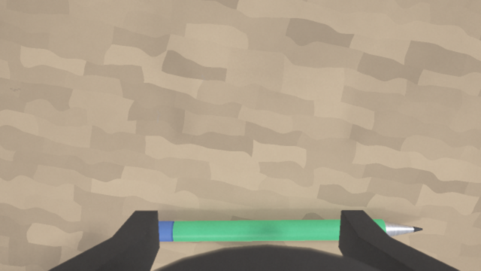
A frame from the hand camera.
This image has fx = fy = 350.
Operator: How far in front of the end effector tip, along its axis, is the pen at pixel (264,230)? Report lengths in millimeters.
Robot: 33
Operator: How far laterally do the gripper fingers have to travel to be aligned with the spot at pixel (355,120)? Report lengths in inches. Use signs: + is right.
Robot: 2.0
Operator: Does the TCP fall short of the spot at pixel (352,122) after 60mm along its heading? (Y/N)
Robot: N
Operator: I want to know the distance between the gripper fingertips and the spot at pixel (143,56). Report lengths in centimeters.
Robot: 9.2
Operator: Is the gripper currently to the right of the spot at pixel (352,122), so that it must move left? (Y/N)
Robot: N
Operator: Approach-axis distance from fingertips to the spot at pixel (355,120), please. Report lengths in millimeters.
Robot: 42
